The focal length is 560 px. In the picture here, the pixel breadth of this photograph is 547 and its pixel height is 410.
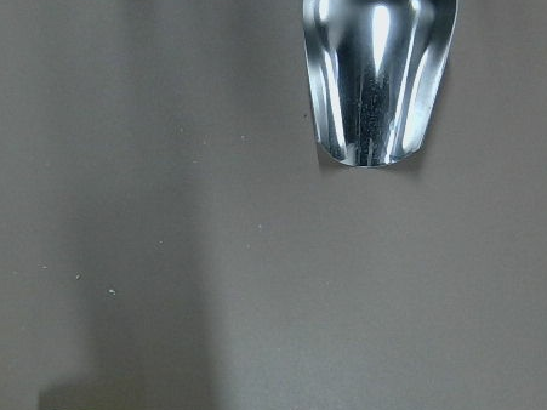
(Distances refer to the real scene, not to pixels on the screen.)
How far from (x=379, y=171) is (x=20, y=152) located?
0.255 meters

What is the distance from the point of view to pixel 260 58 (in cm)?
39.4

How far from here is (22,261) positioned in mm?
400

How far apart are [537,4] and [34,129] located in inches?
14.17

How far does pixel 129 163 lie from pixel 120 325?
0.115 meters

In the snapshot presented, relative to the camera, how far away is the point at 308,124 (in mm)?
391

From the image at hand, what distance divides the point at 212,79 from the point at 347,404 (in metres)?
0.246

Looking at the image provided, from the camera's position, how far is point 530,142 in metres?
0.384

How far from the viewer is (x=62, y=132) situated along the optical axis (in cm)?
40.0

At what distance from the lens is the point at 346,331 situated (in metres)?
0.388

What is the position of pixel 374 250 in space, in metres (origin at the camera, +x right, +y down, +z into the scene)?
(0.070, 0.032, 0.388)

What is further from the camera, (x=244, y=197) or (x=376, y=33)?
(x=244, y=197)

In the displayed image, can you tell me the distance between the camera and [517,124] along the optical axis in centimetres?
38.4

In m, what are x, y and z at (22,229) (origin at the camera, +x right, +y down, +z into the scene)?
(-0.180, 0.018, 0.400)

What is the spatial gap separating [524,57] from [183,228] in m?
0.262

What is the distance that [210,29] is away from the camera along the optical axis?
396 mm

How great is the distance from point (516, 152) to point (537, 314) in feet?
0.368

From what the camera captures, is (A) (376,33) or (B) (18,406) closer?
(A) (376,33)

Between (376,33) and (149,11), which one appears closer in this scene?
(376,33)

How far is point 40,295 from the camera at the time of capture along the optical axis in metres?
0.399

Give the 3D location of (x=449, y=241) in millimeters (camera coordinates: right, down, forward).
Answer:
(121, 25, 385)
